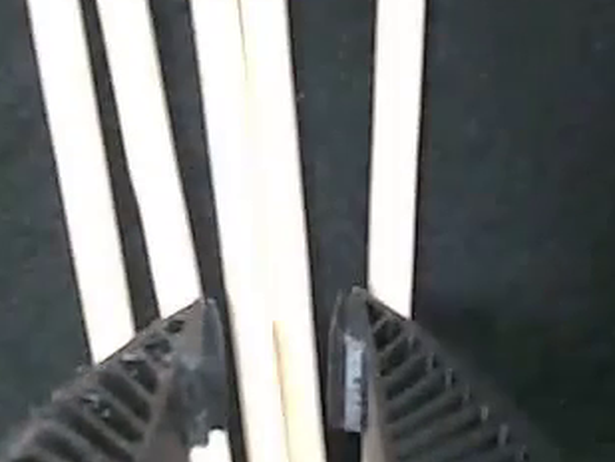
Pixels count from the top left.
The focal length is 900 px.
Question: Find the depth of point x=407, y=30.
Options: 3 inches | 5 inches | 8 inches | 2 inches
Answer: 5 inches

Question: Point x=178, y=124: less than 2.5 inches from camera?
Options: Yes | No
Answer: No

Question: Give me the range from the camera to point x=572, y=233.
Options: 4 inches | 5 inches | 11 inches | 8 inches
Answer: 5 inches

Question: How far is point x=291, y=212 from where the picture was taken?
Options: 5 inches | 3 inches
Answer: 5 inches

Question: Tell me if point x=170, y=56 is beyond 10 inches from the camera.
Options: Yes | No
Answer: No

Question: the camera and point x=30, y=226 more than 6.3 inches apart?
Options: No | Yes
Answer: No

Question: Determine the distance from point x=407, y=30 to point x=291, y=212.
Answer: 1 inch.

Question: Measure how far point x=178, y=124 and point x=30, y=226 are from each other.
Answer: 1 inch.

